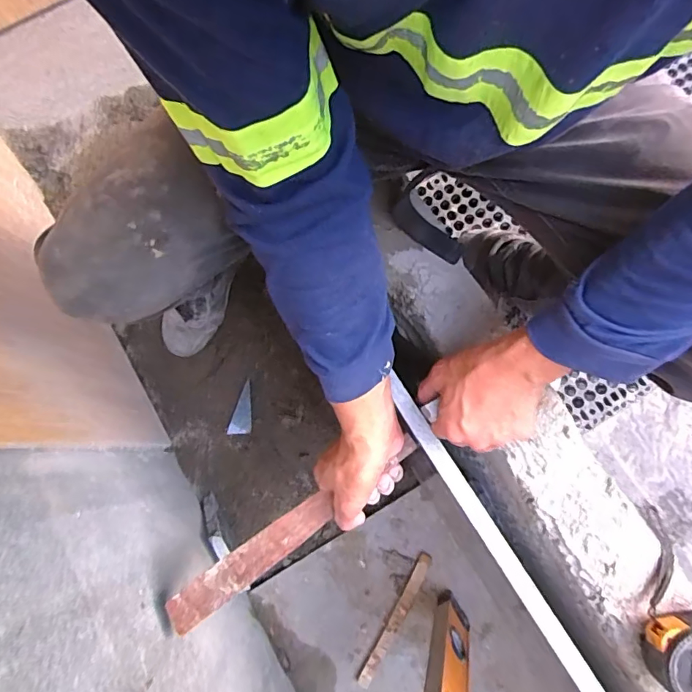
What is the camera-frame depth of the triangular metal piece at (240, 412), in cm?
85.8
